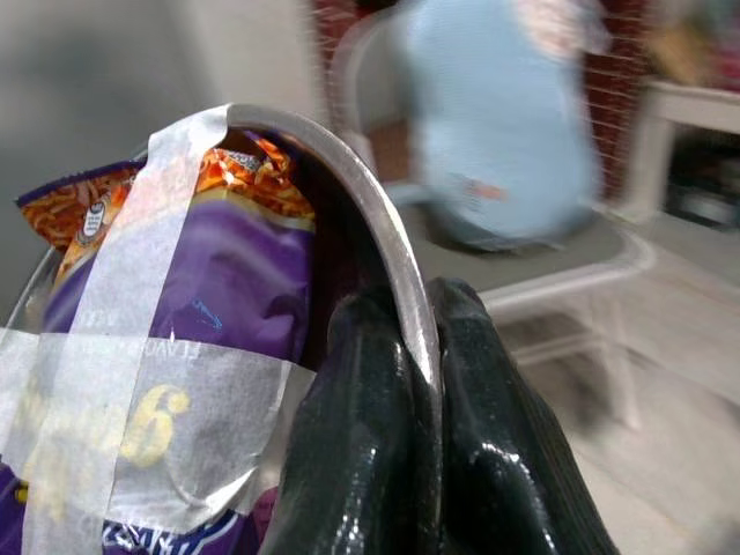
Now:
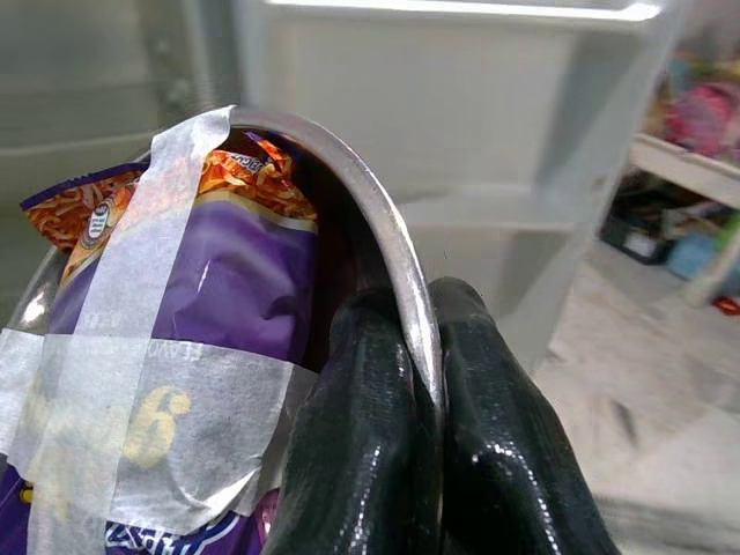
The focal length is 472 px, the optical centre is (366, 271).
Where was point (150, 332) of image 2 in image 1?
moved
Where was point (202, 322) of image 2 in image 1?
moved
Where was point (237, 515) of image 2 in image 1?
moved
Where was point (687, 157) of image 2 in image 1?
out of view
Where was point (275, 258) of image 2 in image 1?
moved
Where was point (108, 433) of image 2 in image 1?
moved
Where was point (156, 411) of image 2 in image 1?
moved
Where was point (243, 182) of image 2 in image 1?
moved
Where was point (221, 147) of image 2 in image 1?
moved
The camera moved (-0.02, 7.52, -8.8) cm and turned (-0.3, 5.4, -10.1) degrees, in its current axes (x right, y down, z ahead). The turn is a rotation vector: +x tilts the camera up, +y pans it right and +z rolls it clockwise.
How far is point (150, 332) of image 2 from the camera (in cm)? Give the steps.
In image 1: it moved, so can't triangulate
Depth ≈ 10.1 cm
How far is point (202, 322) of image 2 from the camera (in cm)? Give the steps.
In image 1: it moved, so can't triangulate
Depth ≈ 9.9 cm
